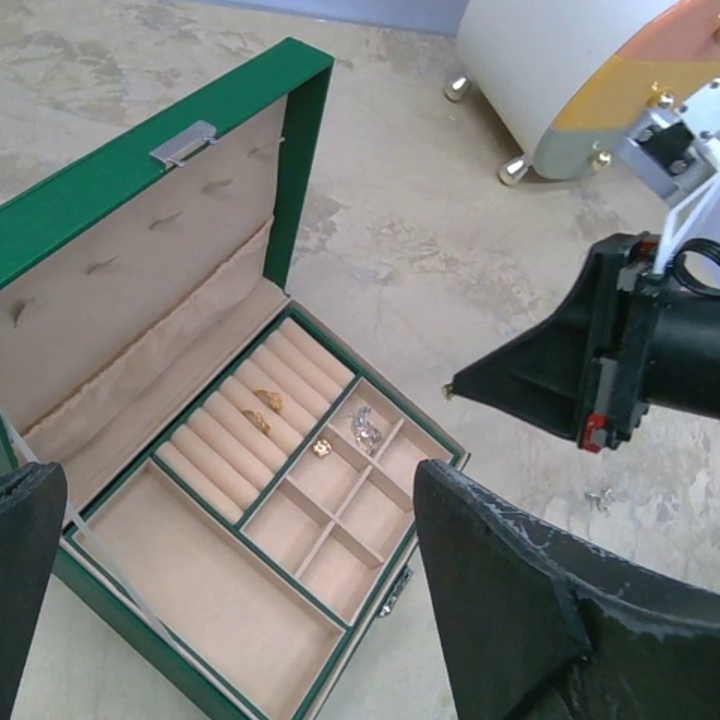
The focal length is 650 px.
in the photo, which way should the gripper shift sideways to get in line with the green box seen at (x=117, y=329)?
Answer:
left
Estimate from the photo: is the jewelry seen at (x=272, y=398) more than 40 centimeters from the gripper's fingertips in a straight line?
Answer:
No
